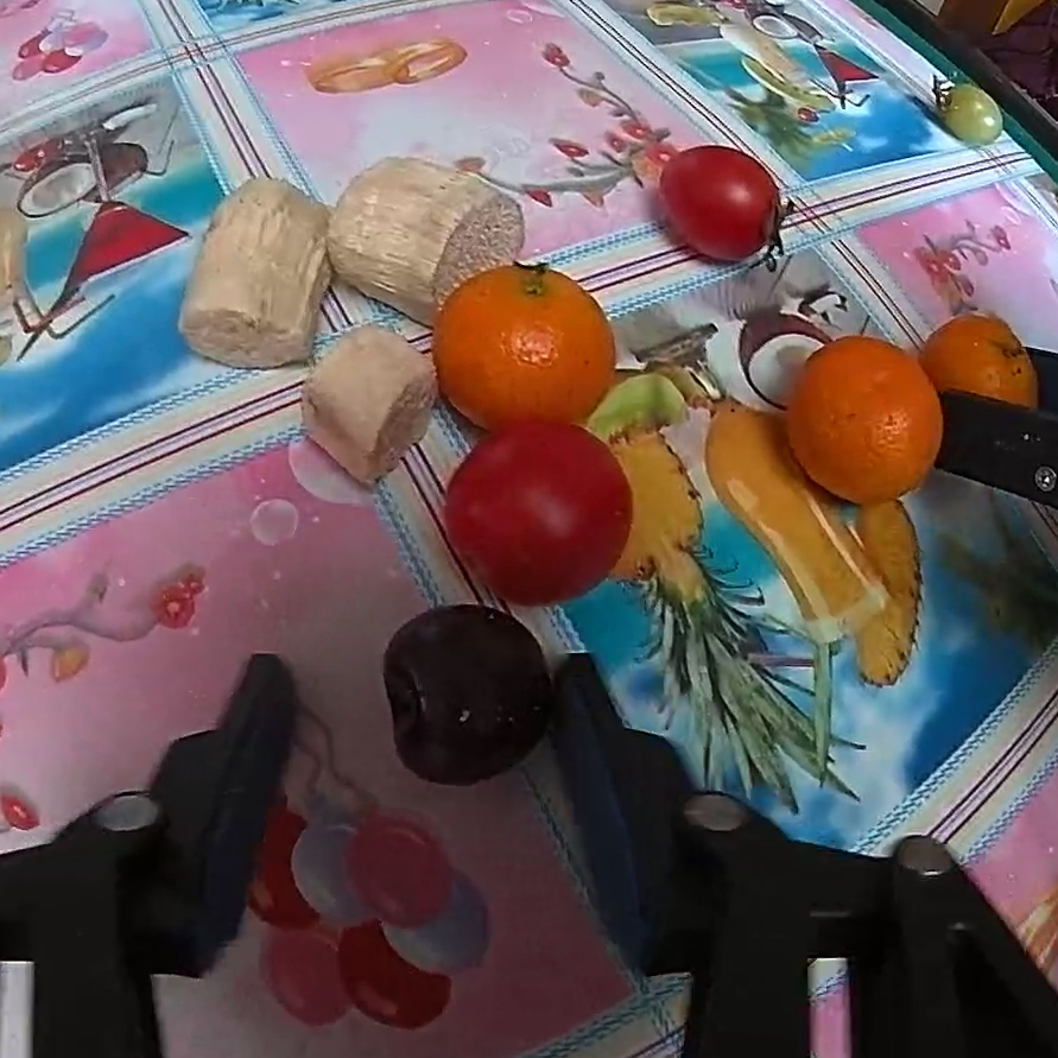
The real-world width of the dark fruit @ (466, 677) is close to 0.025 meters.
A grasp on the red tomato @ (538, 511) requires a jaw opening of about 0.031 meters.
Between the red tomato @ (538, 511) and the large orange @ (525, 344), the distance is 0.031 meters.
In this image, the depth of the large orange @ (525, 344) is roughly 0.127 meters.
